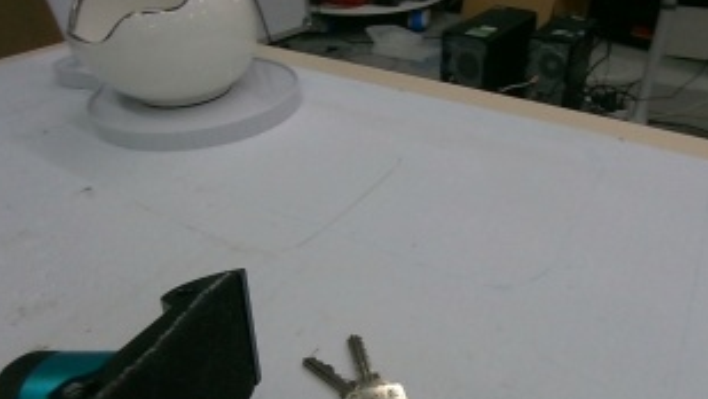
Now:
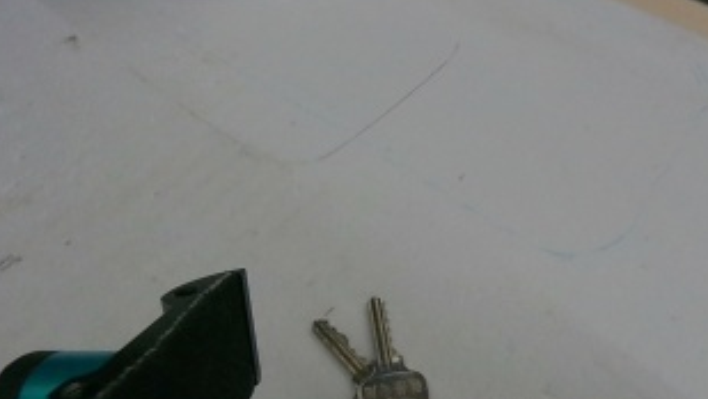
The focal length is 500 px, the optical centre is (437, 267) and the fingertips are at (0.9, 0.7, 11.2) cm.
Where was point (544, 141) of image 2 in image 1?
[477, 212]
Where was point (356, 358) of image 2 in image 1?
[341, 380]
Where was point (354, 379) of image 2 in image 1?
[340, 395]
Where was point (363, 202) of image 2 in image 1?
[336, 271]
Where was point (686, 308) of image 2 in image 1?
[608, 312]
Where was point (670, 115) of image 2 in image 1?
[573, 185]
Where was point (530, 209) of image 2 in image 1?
[472, 259]
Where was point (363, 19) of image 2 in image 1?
[322, 150]
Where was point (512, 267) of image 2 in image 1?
[463, 300]
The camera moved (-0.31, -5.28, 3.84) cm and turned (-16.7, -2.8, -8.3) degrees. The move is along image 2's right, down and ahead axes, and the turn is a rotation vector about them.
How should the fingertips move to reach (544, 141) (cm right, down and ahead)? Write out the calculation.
In image 1: (477, 212)
Lens distortion: small
Corrected for the turn = (477, 212) rotated by (16.7, 2.8, 8.3) degrees = (525, 64)
Parallax in y = 64 - 141 = -77 px
Pixels from centre = 64 - 267 = -203 px
Depth = (focal length * move down - pixels from centre * move ahead) / parallax = (500 * (-5.28) - (-203) * 3.84) / (-77) = (-2640 - (-779.52)) / (-77) = -1860.48 / (-77) = 24.2 cm
Right of the camera = (x - centre x) * depth / focal length = (544 - 437) * 24.2 / 500 = 5.2 cm
Down from the camera = (y - centre y) * depth / focal length = (141 - 267) * 24.2 / 500 = -6.1 cm
Offset = (right, down, depth) - fingertips = (5.2, -6.1, 24.2) - (0.9, 0.7, 11.2) = (4.3, -6.8, 13.0) cm
Between the fingers? no
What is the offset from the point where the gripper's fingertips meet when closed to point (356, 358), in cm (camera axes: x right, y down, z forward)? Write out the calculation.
In image 1: (341, 380)
Lens distortion: small
Corrected for the turn = (341, 380) rotated by (16.7, 2.8, 8.3) degrees = (363, 220)
Parallax in y = 220 - 358 = -138 px
Pixels from centre = 220 - 267 = -47 px
Depth = (focal length * move down - pixels from centre * move ahead) / parallax = (500 * (-5.28) - (-47) * 3.84) / (-138) = (-2640 - (-180.48)) / (-138) = -2459.52 / (-138) = 17.8 cm
Right of the camera = (x - centre x) * depth / focal length = (356 - 437) * 17.8 / 500 = -2.9 cm
Down from the camera = (y - centre y) * depth / focal length = (358 - 267) * 17.8 / 500 = 3.2 cm
Offset = (right, down, depth) - fingertips = (-2.9, 3.2, 17.8) - (0.9, 0.7, 11.2) = (-3.8, 2.5, 6.6) cm
Between the fingers? no
